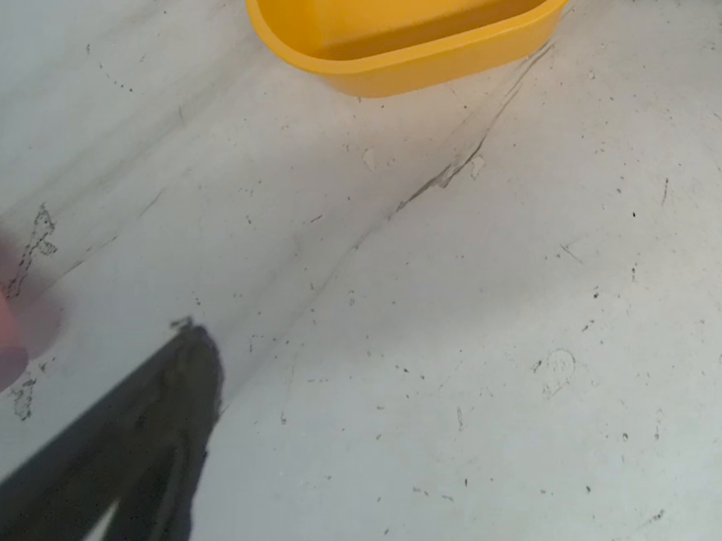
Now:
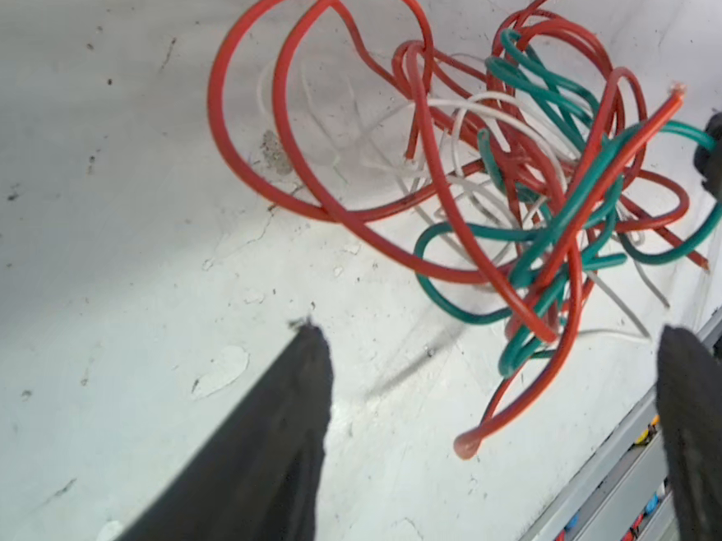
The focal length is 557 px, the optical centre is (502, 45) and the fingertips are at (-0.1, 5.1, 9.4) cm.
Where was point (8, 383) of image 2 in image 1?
[614, 425]
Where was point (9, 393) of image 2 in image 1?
[616, 432]
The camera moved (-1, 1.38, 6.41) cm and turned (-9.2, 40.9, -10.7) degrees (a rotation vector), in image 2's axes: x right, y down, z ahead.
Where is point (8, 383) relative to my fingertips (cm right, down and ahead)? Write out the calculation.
Same point in image 1: (614, 425)
Lens distortion: small
Without the rotation = (614, 425) rotated by (9.2, -40.9, 10.7) degrees = (122, 329)
Parallax in x = 122 - 8 = 114 px
Pixels from centre = 122 - 502 = -380 px
Depth = (focal length × move right - pixels from centre × move ahead) / parallax = (557 × (-1) - (-380) × 6.41) / 114 = (-557 - (-2435.8)) / 114 = 1878.8 / 114 = 16.5 cm
Right of the camera ≈ -14.7 cm
Down from the camera ≈ 9.4 cm
From the fingertips = (right, down, depth) - fingertips = (-14.7, 9.4, 16.5) - (-0.1, 5.1, 9.4) = (-14.6, 4.3, 7.1) cm
Between the fingers? no
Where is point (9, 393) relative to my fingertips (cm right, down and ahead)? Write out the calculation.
Same point in image 1: (616, 432)
Lens distortion: small
Without the rotation = (616, 432) rotated by (9.2, -40.9, 10.7) degrees = (123, 336)
Parallax in x = 123 - 9 = 114 px
Pixels from centre = 123 - 502 = -379 px
Depth = (focal length × move right - pixels from centre × move ahead) / parallax = (557 × (-1) - (-379) × 6.41) / 114 = (-557 - (-2429.39)) / 114 = 1872.39 / 114 = 16.4 cm
Right of the camera ≈ -14.6 cm
Down from the camera ≈ 9.6 cm
From the fingertips = (right, down, depth) - fingertips = (-14.6, 9.6, 16.4) - (-0.1, 5.1, 9.4) = (-14.5, 4.5, 7.0) cm
Between the fingers? no
